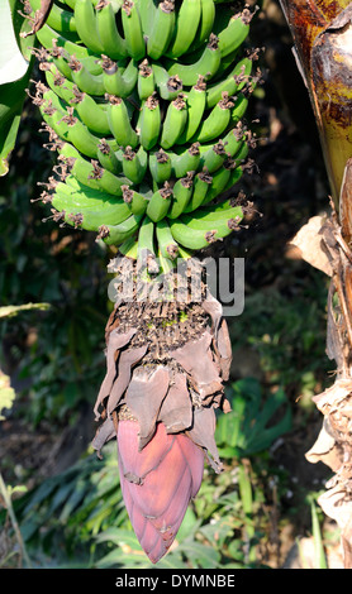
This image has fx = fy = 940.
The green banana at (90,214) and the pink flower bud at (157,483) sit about 0.35m from each other.
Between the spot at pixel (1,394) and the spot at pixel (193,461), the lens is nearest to the spot at pixel (193,461).
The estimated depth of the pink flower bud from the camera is 1.19m.
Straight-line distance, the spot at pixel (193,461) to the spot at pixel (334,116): 0.48m.
